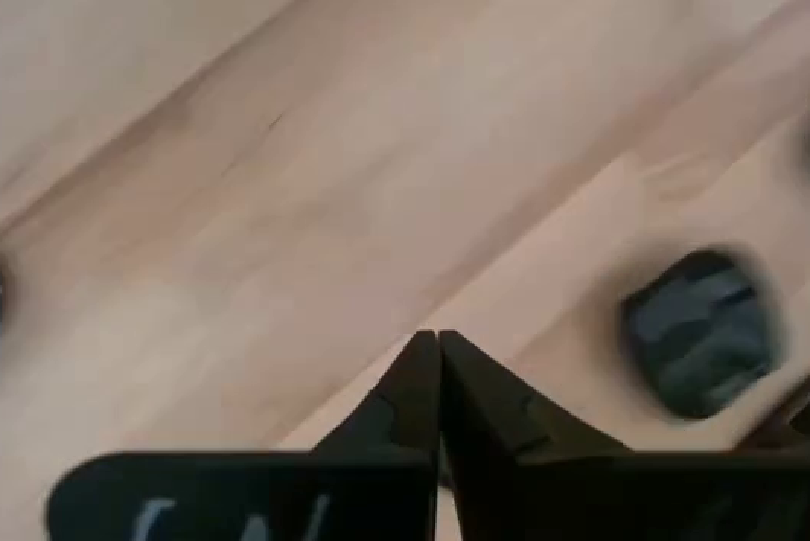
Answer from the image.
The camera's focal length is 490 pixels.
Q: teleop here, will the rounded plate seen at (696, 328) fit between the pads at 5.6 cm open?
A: Nope
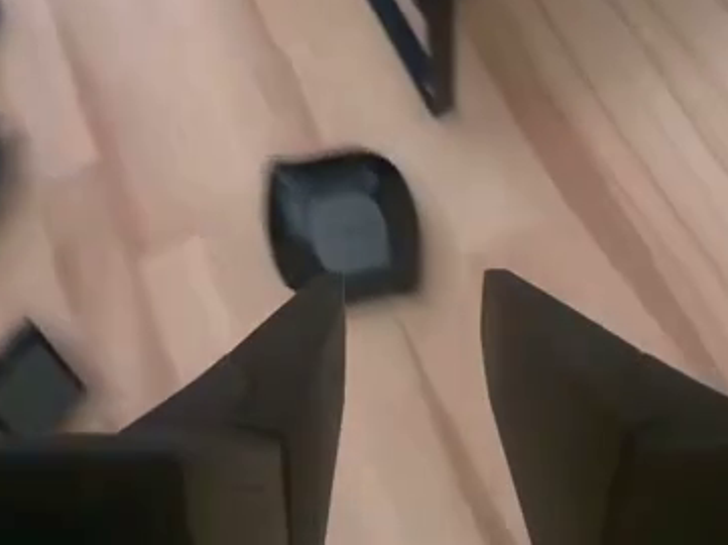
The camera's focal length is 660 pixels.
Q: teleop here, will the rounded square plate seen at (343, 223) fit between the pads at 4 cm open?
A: Nope
